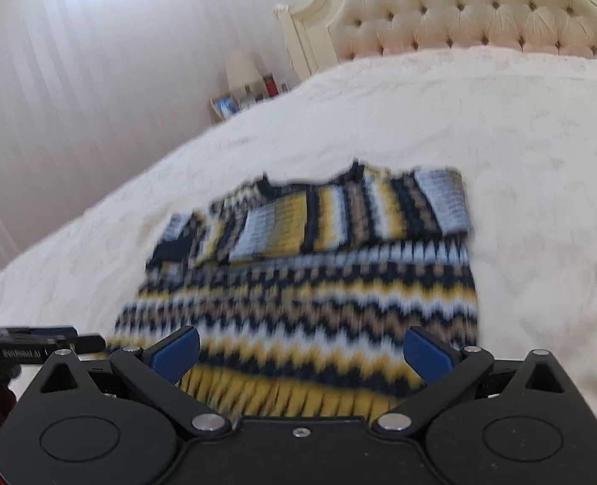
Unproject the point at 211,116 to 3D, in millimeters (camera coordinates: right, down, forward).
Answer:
(-499, -721, 1651)

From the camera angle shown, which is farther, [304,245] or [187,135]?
[187,135]

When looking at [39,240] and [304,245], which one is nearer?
[304,245]

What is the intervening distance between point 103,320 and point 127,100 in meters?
1.397

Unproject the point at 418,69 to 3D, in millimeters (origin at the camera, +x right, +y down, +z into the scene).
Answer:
(367, -541, 816)

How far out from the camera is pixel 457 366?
7.4 cm

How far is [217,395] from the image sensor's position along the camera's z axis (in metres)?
0.205

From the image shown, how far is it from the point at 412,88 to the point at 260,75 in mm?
1070

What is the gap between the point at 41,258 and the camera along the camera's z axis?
604 mm

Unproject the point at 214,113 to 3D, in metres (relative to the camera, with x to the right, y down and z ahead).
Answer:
(-0.483, -0.744, 1.663)

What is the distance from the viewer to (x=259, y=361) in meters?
0.220

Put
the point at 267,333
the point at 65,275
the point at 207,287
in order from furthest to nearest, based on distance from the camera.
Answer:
the point at 65,275
the point at 207,287
the point at 267,333

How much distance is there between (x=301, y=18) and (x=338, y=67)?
474 mm

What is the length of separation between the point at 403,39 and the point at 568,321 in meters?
1.259

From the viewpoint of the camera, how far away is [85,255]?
0.533 metres

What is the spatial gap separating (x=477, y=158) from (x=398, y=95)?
1.487 feet

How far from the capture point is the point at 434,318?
20.9cm

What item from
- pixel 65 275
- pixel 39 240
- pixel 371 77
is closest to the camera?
pixel 65 275

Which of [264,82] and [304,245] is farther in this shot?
[264,82]

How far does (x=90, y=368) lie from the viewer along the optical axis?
7.2cm

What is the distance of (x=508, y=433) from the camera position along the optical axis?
0.043 meters

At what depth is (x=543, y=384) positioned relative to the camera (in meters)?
0.062

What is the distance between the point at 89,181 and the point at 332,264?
1434 millimetres
